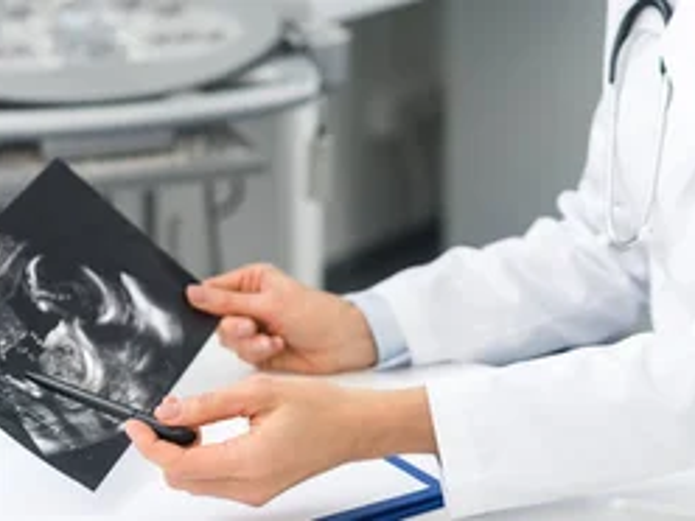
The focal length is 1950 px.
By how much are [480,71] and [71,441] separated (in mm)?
1734

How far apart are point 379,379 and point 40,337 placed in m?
0.23

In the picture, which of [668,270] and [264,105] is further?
[264,105]

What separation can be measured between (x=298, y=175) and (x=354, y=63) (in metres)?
0.68

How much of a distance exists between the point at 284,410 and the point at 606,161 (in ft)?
1.36

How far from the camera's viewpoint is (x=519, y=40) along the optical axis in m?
2.55

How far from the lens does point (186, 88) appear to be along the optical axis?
1889 mm

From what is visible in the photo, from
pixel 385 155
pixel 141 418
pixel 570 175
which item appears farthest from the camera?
pixel 385 155

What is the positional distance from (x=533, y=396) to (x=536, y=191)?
1.60m

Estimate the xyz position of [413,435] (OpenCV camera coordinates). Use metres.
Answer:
(0.03, 0.09, 1.00)

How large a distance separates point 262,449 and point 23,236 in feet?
0.82

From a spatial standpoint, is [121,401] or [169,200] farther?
[169,200]

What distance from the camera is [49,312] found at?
112 centimetres

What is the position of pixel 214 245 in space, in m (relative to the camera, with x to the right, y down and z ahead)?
(-0.16, -0.02, 2.37)

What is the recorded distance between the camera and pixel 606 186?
130 cm

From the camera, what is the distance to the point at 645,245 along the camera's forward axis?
128 centimetres

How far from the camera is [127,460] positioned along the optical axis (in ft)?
3.56

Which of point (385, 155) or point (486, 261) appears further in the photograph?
point (385, 155)

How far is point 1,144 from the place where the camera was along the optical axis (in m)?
1.92

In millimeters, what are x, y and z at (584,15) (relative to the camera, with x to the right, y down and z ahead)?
(262, -272, 2151)

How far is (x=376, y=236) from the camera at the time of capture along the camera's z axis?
124 inches

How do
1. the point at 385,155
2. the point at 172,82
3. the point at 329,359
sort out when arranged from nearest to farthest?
1. the point at 329,359
2. the point at 172,82
3. the point at 385,155

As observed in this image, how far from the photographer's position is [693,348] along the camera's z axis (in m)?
1.02
